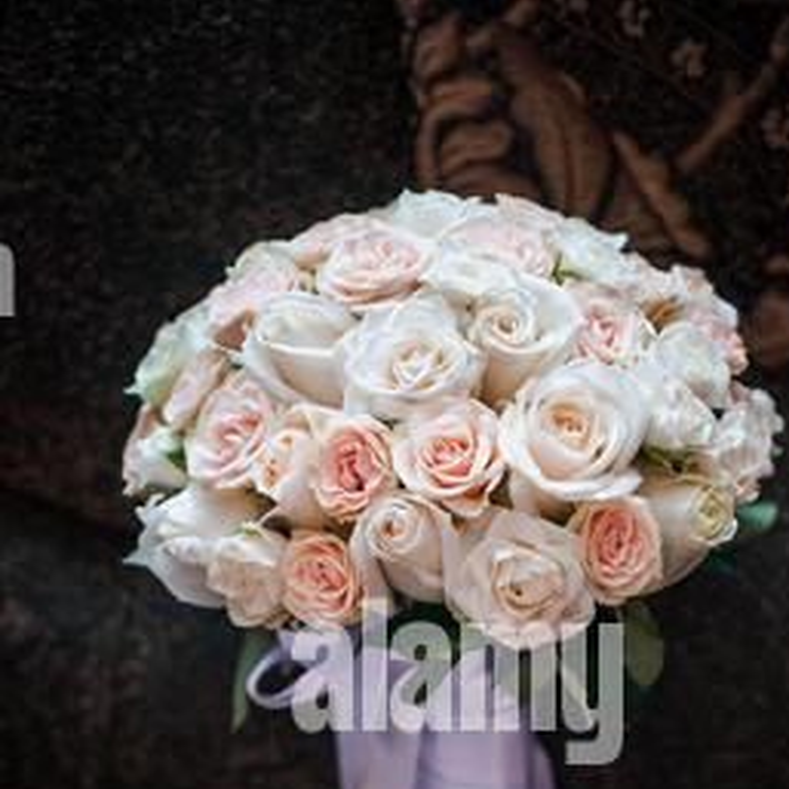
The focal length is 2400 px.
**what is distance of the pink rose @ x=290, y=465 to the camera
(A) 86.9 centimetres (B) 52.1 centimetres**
A

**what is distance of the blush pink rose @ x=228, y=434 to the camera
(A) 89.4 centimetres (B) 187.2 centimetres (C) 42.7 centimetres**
A

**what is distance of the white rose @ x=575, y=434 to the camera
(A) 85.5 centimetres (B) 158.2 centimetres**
A

